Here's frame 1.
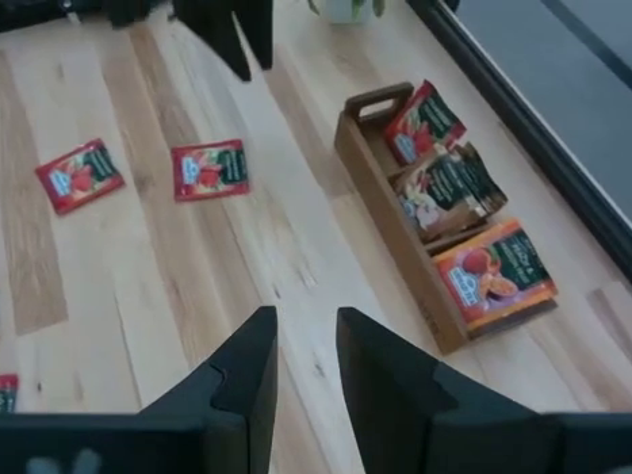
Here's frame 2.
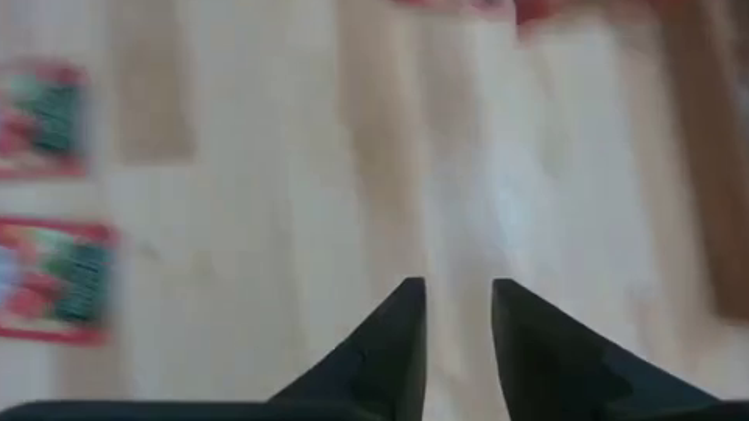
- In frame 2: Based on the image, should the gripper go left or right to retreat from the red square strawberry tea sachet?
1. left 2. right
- 2. right
